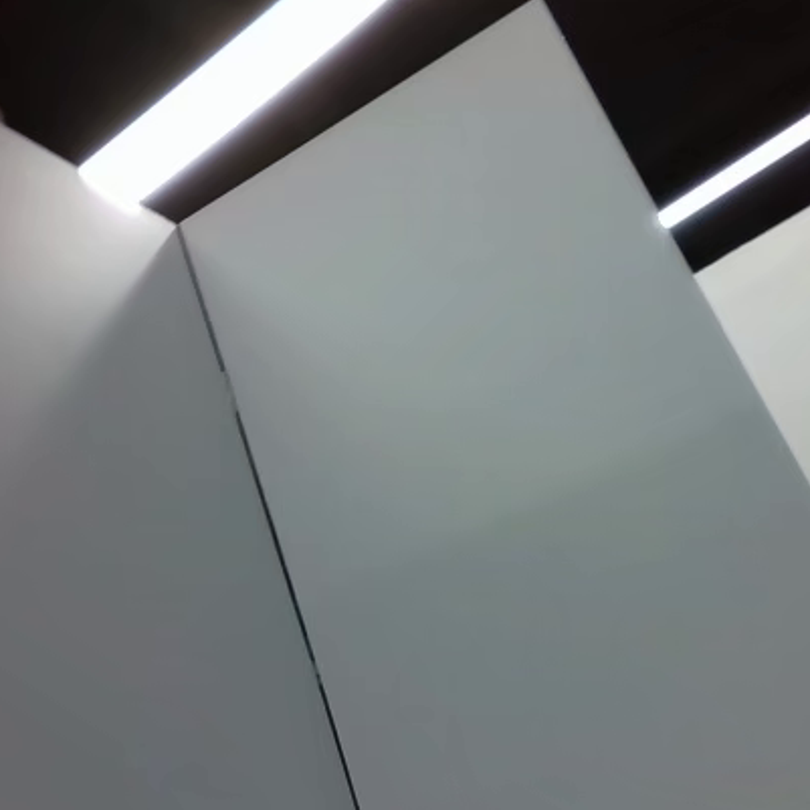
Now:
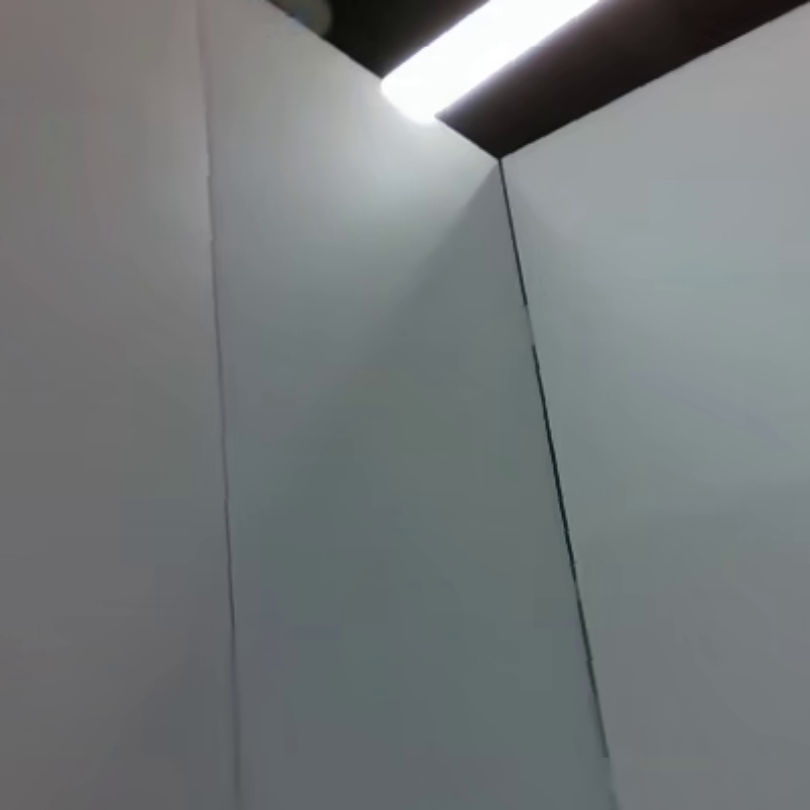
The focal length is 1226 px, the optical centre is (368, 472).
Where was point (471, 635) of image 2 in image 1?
[199, 729]
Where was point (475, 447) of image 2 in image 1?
[182, 522]
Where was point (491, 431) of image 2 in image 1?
[199, 504]
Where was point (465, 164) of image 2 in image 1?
[139, 234]
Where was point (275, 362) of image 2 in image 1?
out of view
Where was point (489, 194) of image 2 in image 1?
[169, 261]
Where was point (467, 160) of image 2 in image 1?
[142, 229]
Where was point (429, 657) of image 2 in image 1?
[151, 762]
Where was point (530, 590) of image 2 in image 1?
[261, 670]
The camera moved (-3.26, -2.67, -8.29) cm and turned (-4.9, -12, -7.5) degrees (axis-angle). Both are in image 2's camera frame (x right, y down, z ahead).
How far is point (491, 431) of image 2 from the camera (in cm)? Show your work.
In image 1: (199, 504)
Lens distortion: small
Corrected for the turn = (199, 504) rotated by (4.9, 12, 7.5) degrees = (460, 394)
Disparity in y = 394 - 431 = -37 px
Pixels from centre = 394 - 472 = -78 px
Depth = (focal length * move down - pixels from centre * move ahead) / disparity = (1226 * (-2.67) - (-78) * (-8.29)) / (-37) = (-3273.42 - 646.62) / (-37) = -3920.04 / (-37) = 105.9 cm
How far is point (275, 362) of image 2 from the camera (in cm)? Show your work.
In image 1: out of view, so can't triangulate
Estimated depth ~ 86.8 cm
